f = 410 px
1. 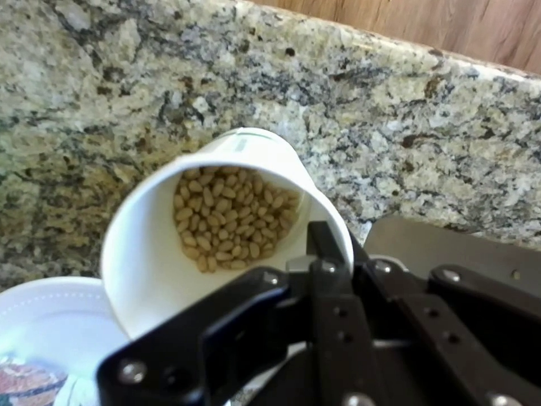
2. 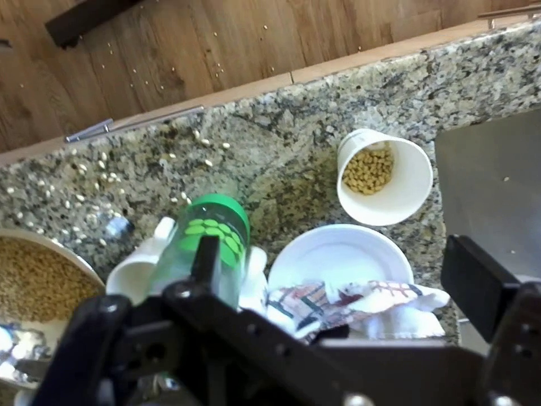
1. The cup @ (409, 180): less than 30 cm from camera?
No.
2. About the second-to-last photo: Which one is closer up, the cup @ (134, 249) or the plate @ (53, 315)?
The cup.
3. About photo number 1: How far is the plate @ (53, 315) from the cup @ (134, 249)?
Around 13.4 cm.
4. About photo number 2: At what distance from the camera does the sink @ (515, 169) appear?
Around 64.3 cm.
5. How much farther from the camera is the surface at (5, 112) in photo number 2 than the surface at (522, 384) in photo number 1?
128.6 cm.
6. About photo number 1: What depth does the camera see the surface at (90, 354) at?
Around 26.8 cm.
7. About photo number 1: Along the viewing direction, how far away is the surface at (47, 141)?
Around 23.2 cm.
